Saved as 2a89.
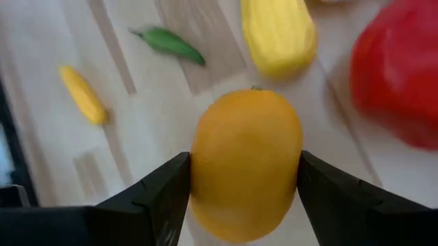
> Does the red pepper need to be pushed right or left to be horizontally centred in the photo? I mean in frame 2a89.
left
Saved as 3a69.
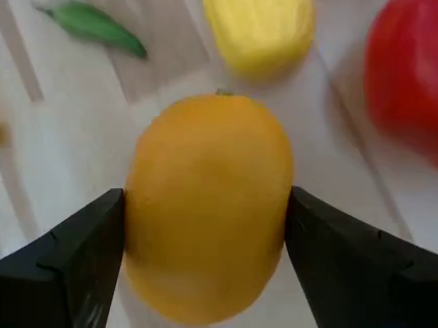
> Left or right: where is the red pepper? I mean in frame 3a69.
right
